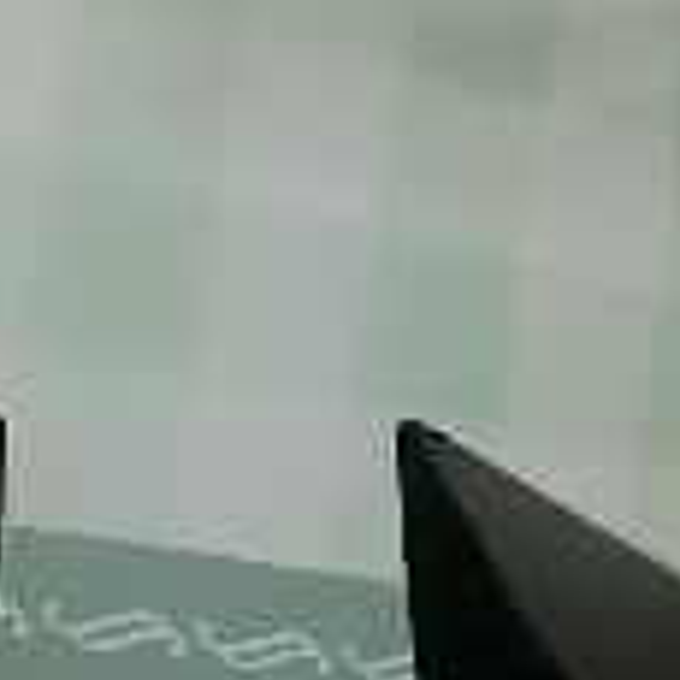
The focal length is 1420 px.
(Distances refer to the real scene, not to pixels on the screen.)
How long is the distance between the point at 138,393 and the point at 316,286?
0.157ft

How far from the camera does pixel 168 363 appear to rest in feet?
1.03

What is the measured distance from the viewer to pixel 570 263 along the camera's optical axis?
1.151 ft

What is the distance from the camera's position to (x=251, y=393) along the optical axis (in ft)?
1.05

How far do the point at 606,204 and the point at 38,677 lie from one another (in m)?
0.17

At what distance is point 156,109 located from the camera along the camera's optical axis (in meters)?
0.31

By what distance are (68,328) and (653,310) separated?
14.7cm

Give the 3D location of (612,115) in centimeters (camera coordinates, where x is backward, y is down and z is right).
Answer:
(-35.6, -5.6, 6.7)

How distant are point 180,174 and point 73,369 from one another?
1.95 inches

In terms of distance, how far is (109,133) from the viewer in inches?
12.13

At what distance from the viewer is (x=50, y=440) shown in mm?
303

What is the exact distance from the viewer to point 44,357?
0.993ft

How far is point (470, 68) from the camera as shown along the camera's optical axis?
0.34 meters

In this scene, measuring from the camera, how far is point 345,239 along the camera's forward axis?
0.33 metres

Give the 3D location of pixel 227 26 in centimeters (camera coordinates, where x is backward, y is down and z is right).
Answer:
(-31.9, -7.1, -2.5)

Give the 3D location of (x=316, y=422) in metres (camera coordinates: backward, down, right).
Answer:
(-0.326, 0.019, -0.005)

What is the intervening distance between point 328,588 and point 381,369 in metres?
0.05

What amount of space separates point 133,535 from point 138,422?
0.02 meters
